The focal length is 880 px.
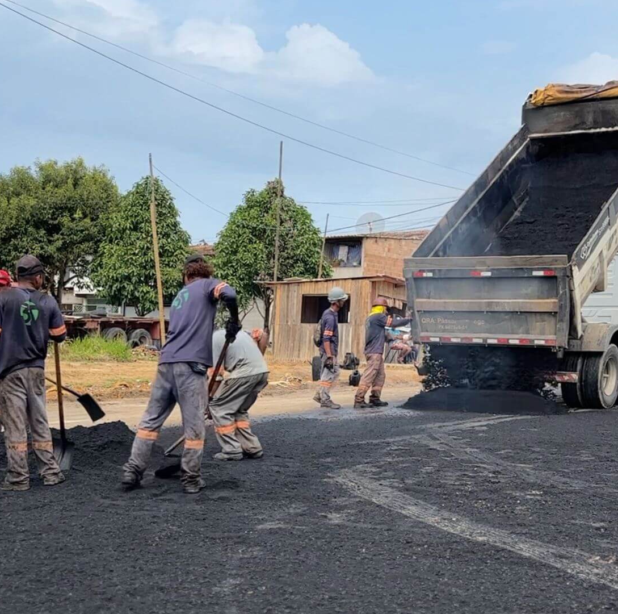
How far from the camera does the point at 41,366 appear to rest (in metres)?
6.07

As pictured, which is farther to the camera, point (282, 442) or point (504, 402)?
point (504, 402)

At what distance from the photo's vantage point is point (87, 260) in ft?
115

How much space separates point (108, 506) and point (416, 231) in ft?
132

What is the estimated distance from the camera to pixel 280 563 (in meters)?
4.25

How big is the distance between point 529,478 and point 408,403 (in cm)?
501

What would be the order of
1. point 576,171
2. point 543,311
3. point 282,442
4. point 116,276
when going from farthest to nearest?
point 116,276 > point 576,171 > point 543,311 > point 282,442

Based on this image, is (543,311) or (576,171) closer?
(543,311)

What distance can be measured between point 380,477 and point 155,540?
8.03ft

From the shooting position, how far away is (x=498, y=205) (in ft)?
39.8

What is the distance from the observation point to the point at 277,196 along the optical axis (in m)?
31.7

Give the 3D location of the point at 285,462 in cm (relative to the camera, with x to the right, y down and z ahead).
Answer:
(-19, 127, 723)

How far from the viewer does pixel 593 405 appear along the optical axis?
11532 mm

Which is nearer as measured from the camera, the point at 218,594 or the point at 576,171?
the point at 218,594

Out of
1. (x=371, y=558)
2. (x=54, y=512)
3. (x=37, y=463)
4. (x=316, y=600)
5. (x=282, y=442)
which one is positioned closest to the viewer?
(x=316, y=600)

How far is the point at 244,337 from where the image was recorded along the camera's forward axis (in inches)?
286

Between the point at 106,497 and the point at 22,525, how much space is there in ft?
2.75

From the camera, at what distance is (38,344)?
6.03 m

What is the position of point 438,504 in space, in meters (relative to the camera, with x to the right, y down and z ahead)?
(0.84, 1.28, 5.72)

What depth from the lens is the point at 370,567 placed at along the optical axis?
4.22 m

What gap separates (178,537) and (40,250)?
30.8 meters

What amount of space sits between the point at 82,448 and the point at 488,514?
3.26 metres

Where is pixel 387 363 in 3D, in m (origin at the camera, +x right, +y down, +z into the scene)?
(2.25, 1.63, 25.39)
